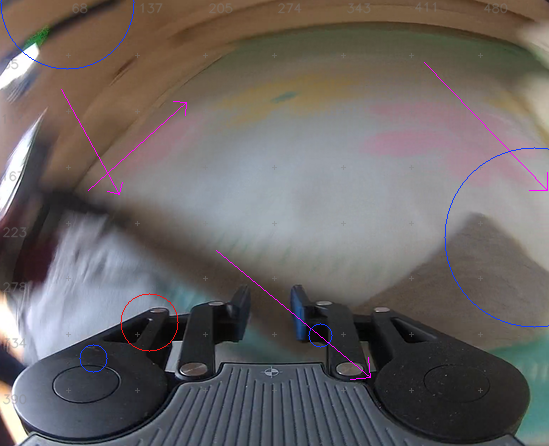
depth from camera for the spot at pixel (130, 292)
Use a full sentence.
The spot at pixel (130, 292) has a depth from the camera of 255 millimetres.
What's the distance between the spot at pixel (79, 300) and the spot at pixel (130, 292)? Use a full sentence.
A string stretched from the spot at pixel (79, 300) to the spot at pixel (130, 292) would measure 114 millimetres.
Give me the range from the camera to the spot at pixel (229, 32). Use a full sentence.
The camera's distance to the spot at pixel (229, 32) comes out to 929 millimetres.
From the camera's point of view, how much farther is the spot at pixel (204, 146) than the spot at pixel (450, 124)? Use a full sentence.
The front-to-back separation from the spot at pixel (450, 124) back to the spot at pixel (204, 146) is 110 millimetres.
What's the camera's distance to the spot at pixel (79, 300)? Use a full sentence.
The camera is separated from the spot at pixel (79, 300) by 278 millimetres.
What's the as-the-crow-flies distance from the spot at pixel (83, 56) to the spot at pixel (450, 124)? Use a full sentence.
A straight line from the spot at pixel (83, 56) to the spot at pixel (450, 124) would be 1241 millimetres long.
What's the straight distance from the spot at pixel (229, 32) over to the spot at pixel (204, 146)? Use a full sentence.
Taking depth into account, the spot at pixel (229, 32) and the spot at pixel (204, 146) are 950 millimetres apart.
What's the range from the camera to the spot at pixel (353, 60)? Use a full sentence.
Relative to the camera, the spot at pixel (353, 60) sits at a depth of 411 millimetres.
